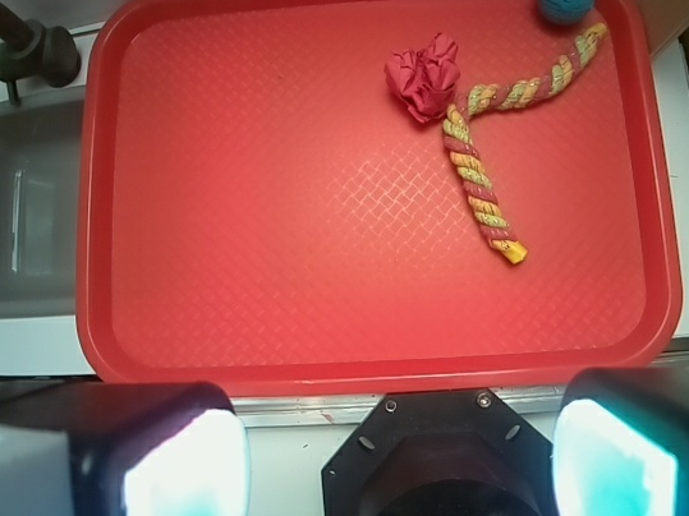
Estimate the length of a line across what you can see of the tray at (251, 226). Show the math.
Actual size ≈ 40.5 cm
Edge pixels: (81, 193), (665, 166)
Size in pixels = √((665 - 81)² + (193 - 166)²) = 585 px
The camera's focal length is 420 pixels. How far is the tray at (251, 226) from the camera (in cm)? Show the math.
Distance = focal length · actual size / size in pixels = 420 · 40.5 / 585 = 29.1 cm
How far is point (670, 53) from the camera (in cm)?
29.8
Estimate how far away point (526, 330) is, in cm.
28.0
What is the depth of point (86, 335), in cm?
27.9
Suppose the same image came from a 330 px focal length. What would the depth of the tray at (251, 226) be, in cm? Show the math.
Distance = focal length · actual size / size in pixels = 330 · 40.5 / 585 = 22.8 cm
